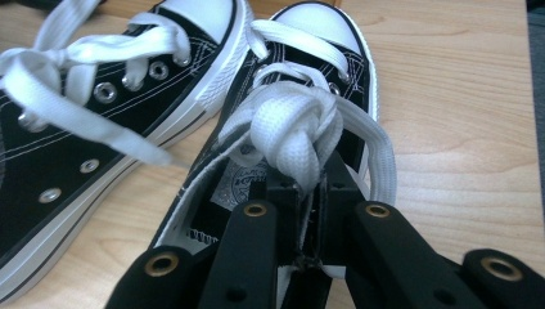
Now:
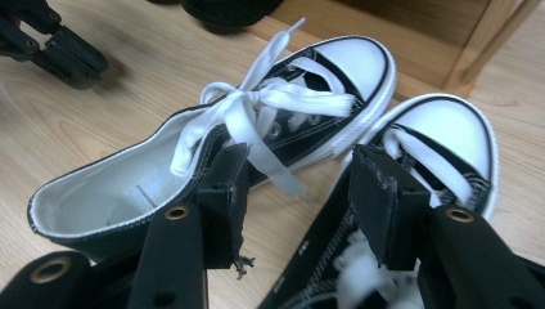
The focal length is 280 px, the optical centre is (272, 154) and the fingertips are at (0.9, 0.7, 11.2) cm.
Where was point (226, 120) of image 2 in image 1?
[6, 86]
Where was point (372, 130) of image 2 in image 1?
[235, 72]
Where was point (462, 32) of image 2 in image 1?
out of view
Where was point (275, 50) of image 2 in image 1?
[83, 2]
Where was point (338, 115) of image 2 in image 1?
[163, 52]
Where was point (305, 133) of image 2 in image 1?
[153, 90]
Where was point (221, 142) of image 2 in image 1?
[16, 114]
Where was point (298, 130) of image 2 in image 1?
[143, 89]
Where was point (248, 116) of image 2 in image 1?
[38, 73]
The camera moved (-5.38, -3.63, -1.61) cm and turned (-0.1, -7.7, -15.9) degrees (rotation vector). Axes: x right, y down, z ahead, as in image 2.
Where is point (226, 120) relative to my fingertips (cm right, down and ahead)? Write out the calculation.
In image 1: (6, 86)
Lens distortion: small
Without the rotation = (6, 86) rotated by (0.1, 7.7, 15.9) degrees = (94, 34)
Parallax in x = 94 − 226 = -132 px
Pixels from centre = 94 − 272 = -178 px
Depth = (focal length × move right − pixels from centre × move ahead) ÷ parallax = (280 × (-5.38) − (-178) × (-1.61)) ÷ (-132) = (-1506.4 − 286.58) ÷ (-132) = -1792.98 ÷ (-132) = 13.6 cm
Right of the camera = (x − centre x) × depth ÷ focal length = (226 − 272) × 13.6 ÷ 280 = -2.2 cm
Down from the camera = (y − centre y) × depth ÷ focal length = (120 − 154) × 13.6 ÷ 280 = -1.7 cm
Offset = (right, down, depth) − fingertips = (-2.2, -1.7, 13.6) − (0.9, 0.7, 11.2) = (-3.1, -2.4, 2.4) cm
Would closing now pinch that exact spot? no
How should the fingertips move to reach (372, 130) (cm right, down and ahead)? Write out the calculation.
In image 1: (235, 72)
Lens distortion: small
Without the rotation = (235, 72) rotated by (0.1, 7.7, 15.9) degrees = (296, 70)
Parallax in x = 296 − 372 = -76 px
Pixels from centre = 296 − 272 = 24 px
Depth = (focal length × move right − pixels from centre × move ahead) ÷ parallax = (280 × (-5.38) − 24 × (-1.61)) ÷ (-76) = (-1506.4 − (-38.64)) ÷ (-76) = -1467.76 ÷ (-76) = 19.3 cm
Right of the camera = (x − centre x) × depth ÷ focal length = (372 − 272) × 19.3 ÷ 280 = 6.9 cm
Down from the camera = (y − centre y) × depth ÷ focal length = (130 − 154) × 19.3 ÷ 280 = -1.7 cm
Offset = (right, down, depth) − fingertips = (6.9, -1.7, 19.3) − (0.9, 0.7, 11.2) = (6.0, -2.4, 8.1) cm
Would closing now pinch that exact spot? no
